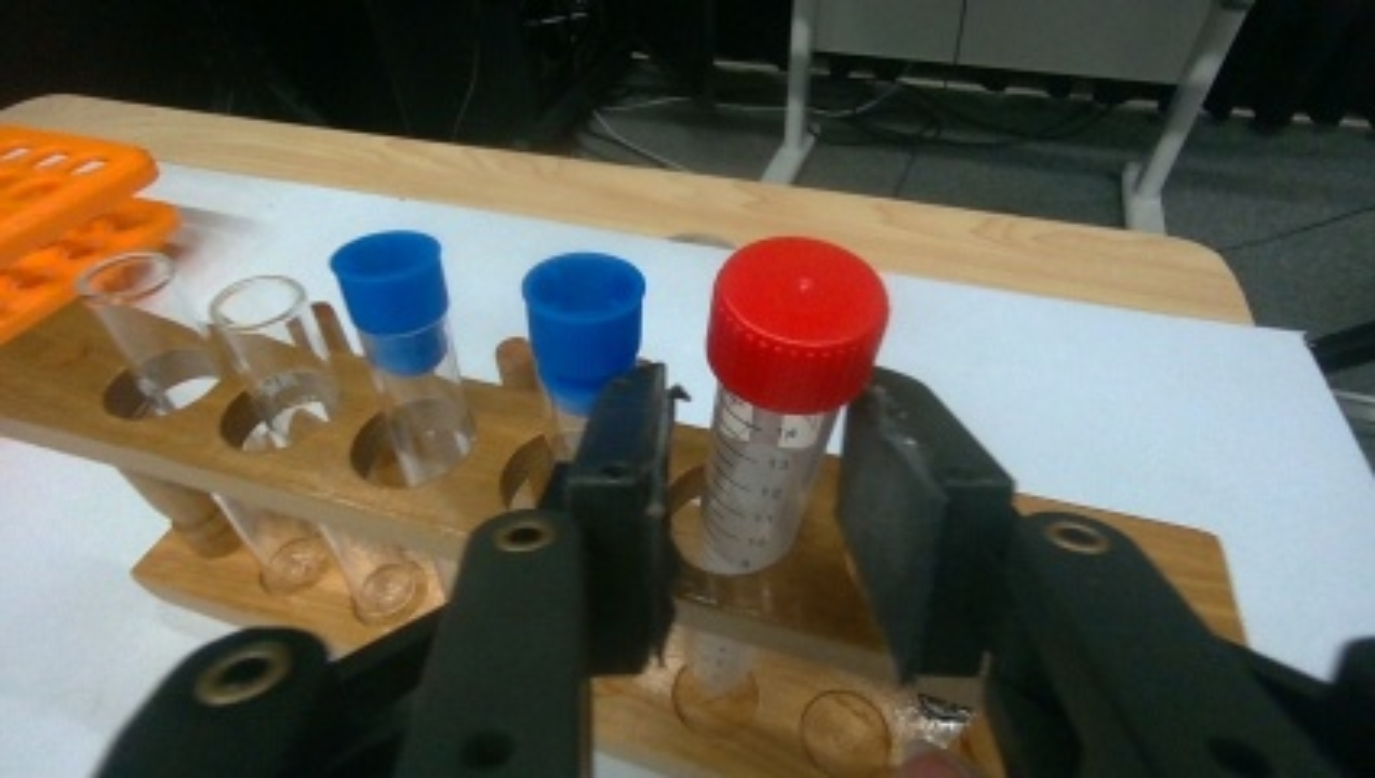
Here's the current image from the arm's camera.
Estimate the camera's range to the blue cap at x=585, y=286.
A) 198 mm B) 94 mm C) 416 mm
B) 94 mm
Let's figure out how wide the red cap at x=799, y=299 is. Roughly is fine.
18 mm
